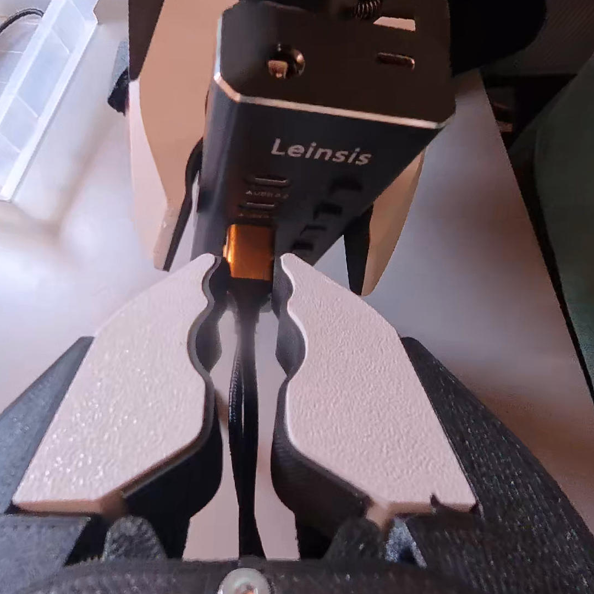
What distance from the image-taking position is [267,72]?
9.3cm

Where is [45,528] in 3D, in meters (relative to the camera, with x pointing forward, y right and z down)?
(0.057, -0.034, 0.031)

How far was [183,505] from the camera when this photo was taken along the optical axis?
7.1 cm

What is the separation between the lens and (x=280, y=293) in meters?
0.12

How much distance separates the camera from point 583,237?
24.7 centimetres

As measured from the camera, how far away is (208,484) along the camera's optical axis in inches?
2.99

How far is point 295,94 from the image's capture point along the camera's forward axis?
93 mm

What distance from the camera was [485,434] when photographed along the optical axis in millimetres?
78

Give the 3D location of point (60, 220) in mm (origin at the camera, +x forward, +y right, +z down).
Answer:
(318, -182, -58)

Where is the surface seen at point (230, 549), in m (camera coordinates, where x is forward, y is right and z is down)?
(0.237, -0.038, 0.136)

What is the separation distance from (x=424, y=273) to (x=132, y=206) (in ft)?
0.68

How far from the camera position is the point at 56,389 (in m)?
0.08

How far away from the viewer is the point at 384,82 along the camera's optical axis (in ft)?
0.33
